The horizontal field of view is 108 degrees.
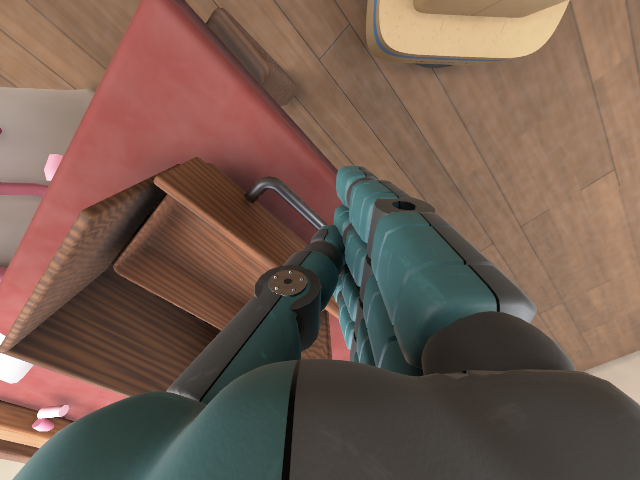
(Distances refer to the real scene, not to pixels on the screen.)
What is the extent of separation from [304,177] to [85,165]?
0.259 metres

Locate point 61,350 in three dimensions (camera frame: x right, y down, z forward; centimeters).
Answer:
(-28.9, 12.3, 26.2)

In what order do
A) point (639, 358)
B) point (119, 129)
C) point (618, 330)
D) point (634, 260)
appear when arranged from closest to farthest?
point (119, 129) < point (634, 260) < point (618, 330) < point (639, 358)

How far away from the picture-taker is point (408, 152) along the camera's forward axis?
99.4 centimetres

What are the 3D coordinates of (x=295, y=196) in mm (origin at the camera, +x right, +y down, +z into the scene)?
(-24, -42, 229)

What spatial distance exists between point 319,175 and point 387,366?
249 mm

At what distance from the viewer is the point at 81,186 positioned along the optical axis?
29.1 centimetres

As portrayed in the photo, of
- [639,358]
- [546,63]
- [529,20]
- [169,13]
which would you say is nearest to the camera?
[169,13]

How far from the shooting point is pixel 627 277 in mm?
1399

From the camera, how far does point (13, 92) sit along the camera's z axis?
537 mm

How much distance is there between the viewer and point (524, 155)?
1.014 meters

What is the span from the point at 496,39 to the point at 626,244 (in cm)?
144.8

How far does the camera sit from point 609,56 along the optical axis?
84.3 centimetres

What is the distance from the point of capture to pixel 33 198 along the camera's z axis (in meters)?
0.470

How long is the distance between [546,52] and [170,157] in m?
1.260

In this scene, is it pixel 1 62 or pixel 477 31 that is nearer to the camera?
pixel 477 31

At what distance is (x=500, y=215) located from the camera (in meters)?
1.161

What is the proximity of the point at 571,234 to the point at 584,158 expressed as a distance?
16.43 inches

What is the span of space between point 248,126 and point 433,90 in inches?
35.84

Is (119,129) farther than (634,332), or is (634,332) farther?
(634,332)

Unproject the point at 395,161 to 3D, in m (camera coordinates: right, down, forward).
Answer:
(0.325, -0.338, 1.011)

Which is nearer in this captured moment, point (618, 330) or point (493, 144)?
point (493, 144)

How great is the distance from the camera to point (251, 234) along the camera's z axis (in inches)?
8.17
